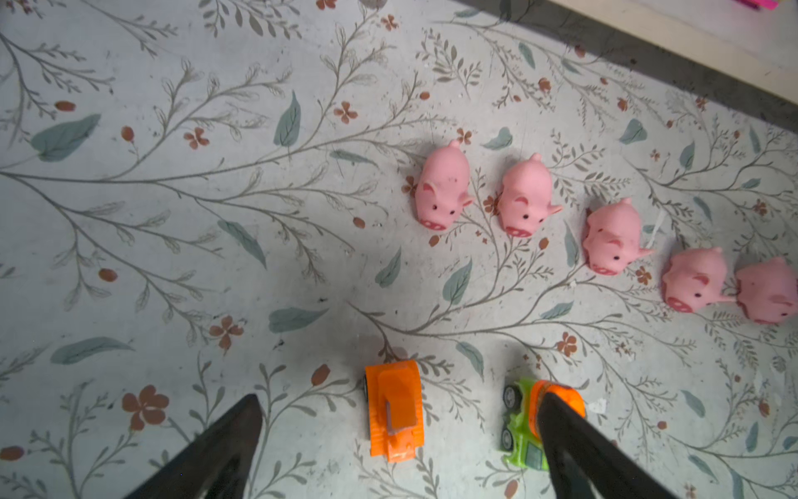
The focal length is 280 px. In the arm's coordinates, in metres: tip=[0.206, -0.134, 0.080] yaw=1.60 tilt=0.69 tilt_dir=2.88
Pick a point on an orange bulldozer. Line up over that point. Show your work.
Orange bulldozer: pixel (395, 411)
Spot straight below the gripper: (373, 375)
Error right in the picture ≈ 0.008 m
Error up in the picture ≈ -0.011 m
Picture right, in the arm's axes = (cos(yaw), sin(yaw)) = (cos(1.60), sin(1.60)) = (-0.029, 1.000)
Picture up, in the arm's axes = (-sin(yaw), cos(yaw)) = (-1.000, -0.029)
Move = error right × picture right + error up × picture up = 0.008 × (-0.029, 1.000) + (-0.011) × (-1.000, -0.029) = (0.011, 0.008) m
Goal = tip + move = (0.206, -0.134) + (0.011, 0.008) = (0.217, -0.126) m
Length of the move = √(0.011² + 0.008²) = 0.014 m
Lined up to begin with (within 0.02 m)? 0.014 < 0.02, so yes
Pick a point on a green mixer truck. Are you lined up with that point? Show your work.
Green mixer truck: pixel (518, 415)
Spot straight below the gripper: (373, 375)
Error right in the picture ≈ 0.086 m
Error up in the picture ≈ -0.027 m
Picture right, in the arm's axes = (cos(yaw), sin(yaw)) = (cos(1.60), sin(1.60)) = (-0.029, 1.000)
Picture up, in the arm's axes = (-sin(yaw), cos(yaw)) = (-1.000, -0.029)
Move = error right × picture right + error up × picture up = 0.086 × (-0.029, 1.000) + (-0.027) × (-1.000, -0.029) = (0.025, 0.087) m
Goal = tip + move = (0.206, -0.134) + (0.025, 0.087) = (0.231, -0.047) m
Length of the move = √(0.025² + 0.087²) = 0.091 m
Lined up (within 0.02 m)? 0.091 ≥ 0.02, so no
